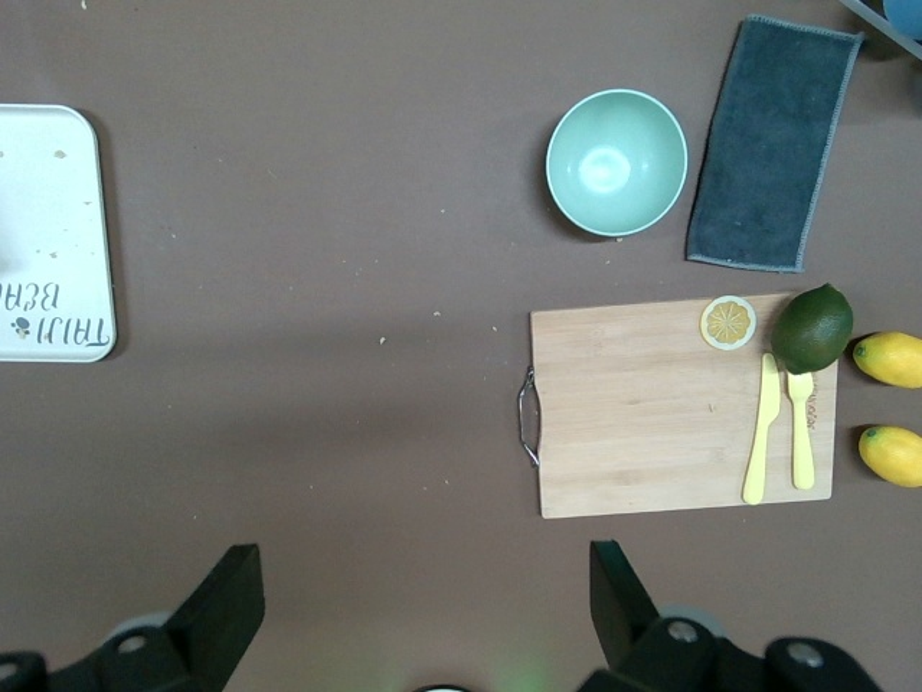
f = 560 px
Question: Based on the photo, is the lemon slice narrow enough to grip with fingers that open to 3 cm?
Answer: no

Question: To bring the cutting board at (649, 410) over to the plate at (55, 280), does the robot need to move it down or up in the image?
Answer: up

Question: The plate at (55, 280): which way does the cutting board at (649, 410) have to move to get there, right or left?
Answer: left

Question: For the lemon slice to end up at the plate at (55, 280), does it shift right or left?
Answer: left

